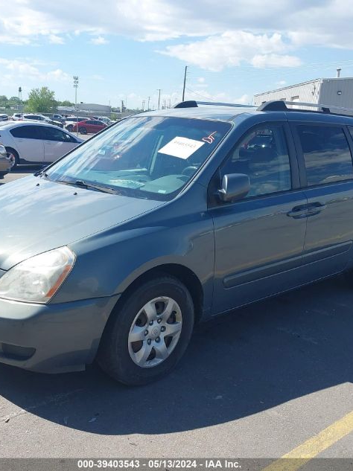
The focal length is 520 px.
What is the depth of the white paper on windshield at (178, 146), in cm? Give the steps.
Edge pixels: (157, 151), (204, 142)
Physical span ≈ 37.3 cm
Span in pixels = √((204 − 157)² + (151 − 142)²) = 48 px
Depth = focal length × physical span ÷ span in pixels = 520 × 37.3 ÷ 48 = 404.1 cm
